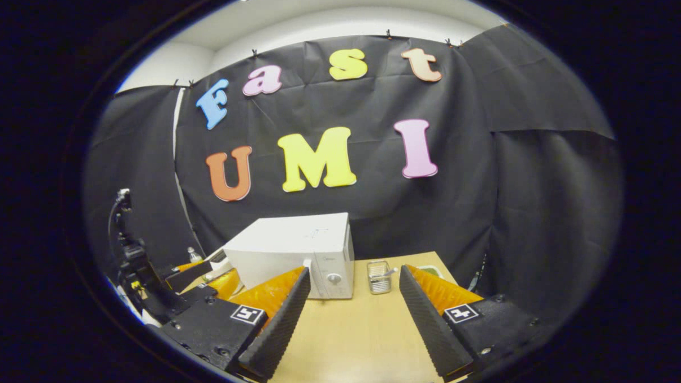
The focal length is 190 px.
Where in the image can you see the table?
[352, 342]

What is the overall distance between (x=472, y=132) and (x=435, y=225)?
22.79 inches

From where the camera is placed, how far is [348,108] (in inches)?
29.76

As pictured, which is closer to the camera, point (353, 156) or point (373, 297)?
point (373, 297)

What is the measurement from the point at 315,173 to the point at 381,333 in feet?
2.490

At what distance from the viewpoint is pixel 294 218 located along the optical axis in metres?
0.722

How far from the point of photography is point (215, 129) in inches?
29.21

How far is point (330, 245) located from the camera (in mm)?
463

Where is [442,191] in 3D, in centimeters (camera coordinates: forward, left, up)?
(76.0, -48.2, 0.6)

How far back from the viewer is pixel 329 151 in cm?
80.7

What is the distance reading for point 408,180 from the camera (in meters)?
0.769

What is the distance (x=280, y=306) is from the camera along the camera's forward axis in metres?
0.078

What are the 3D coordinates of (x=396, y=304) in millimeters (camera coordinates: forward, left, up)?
(433, -170, -396)

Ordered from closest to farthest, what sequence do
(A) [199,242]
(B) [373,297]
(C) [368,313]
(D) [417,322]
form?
(D) [417,322] → (C) [368,313] → (B) [373,297] → (A) [199,242]

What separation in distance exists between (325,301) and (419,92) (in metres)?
1.072

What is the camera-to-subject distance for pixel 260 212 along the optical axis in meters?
0.842

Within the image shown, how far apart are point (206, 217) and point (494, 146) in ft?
5.267

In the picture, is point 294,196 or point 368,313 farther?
point 294,196
